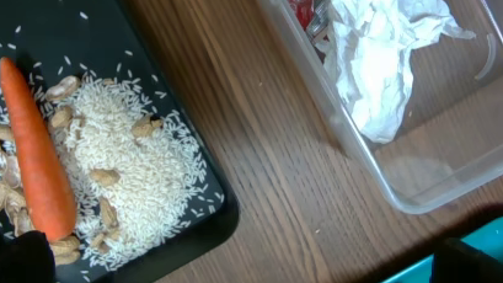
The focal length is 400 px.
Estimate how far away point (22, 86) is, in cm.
28.7
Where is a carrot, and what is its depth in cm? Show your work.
Location: (43, 179)
Endpoints: (10, 59), (61, 238)
Apparent size = √((61 − 10)² + (238 − 59)²) = 186 px
Actual size ≈ 13.4 cm
Depth = focal length × actual size ÷ apparent size = 400 × 13.4 ÷ 186 = 28.8 cm
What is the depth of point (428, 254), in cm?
33.3
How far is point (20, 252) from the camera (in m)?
0.082
